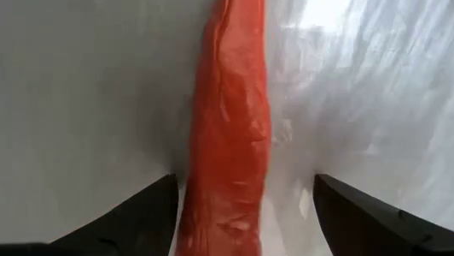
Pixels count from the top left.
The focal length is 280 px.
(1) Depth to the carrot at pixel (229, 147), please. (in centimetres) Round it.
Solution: 9
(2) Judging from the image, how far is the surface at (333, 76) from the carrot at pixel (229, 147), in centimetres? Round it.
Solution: 4
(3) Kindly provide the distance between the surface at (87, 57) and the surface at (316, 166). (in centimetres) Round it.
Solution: 10
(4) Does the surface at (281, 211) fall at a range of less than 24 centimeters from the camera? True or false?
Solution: True.
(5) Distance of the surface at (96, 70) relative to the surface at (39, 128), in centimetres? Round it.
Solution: 4
